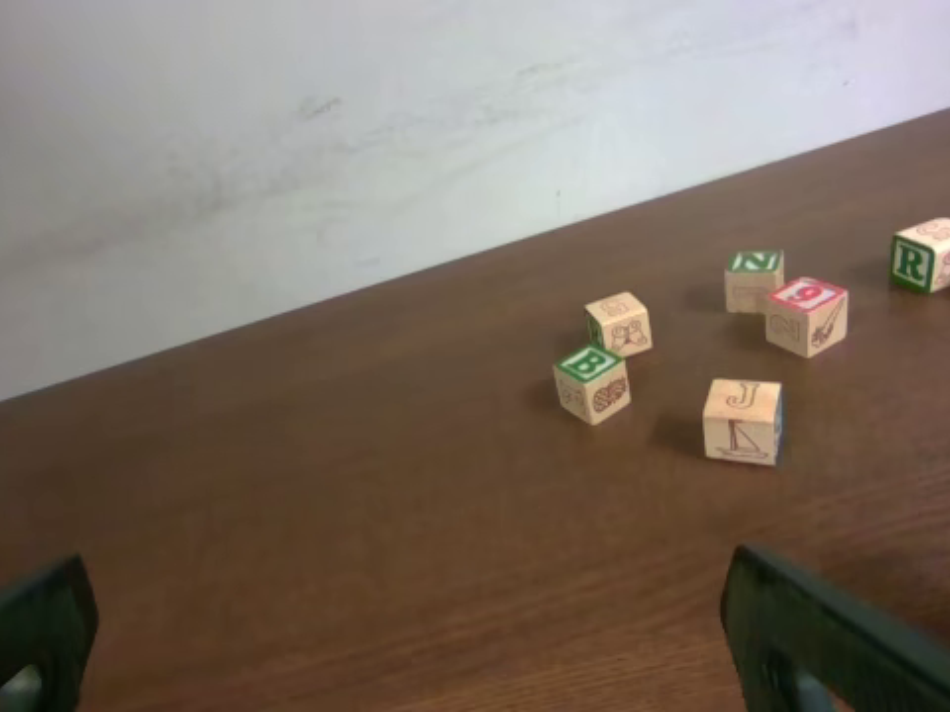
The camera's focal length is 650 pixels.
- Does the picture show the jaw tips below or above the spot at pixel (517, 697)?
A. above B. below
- A.
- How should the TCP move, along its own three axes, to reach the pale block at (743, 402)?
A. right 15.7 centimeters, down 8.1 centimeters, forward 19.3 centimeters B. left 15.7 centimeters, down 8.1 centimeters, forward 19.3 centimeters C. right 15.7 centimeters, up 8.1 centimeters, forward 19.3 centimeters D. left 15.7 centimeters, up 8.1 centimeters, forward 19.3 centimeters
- A.
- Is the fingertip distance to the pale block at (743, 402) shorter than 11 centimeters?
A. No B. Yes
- A.
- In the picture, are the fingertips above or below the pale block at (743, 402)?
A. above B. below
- B.
